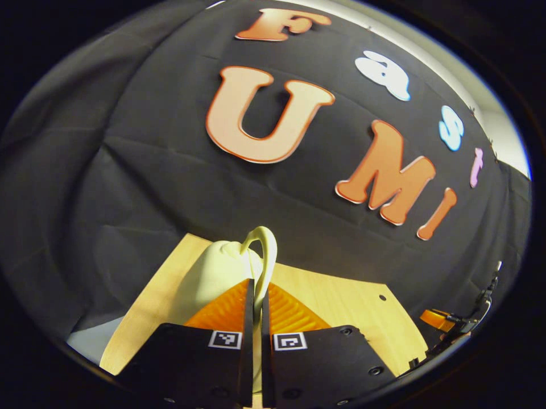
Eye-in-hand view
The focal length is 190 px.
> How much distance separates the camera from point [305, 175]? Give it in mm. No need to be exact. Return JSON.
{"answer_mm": 562}
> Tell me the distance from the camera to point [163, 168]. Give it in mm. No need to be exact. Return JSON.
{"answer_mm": 515}
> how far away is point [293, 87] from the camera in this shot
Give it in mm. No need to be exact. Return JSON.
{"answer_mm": 427}
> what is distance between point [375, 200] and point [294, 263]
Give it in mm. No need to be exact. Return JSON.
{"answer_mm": 454}
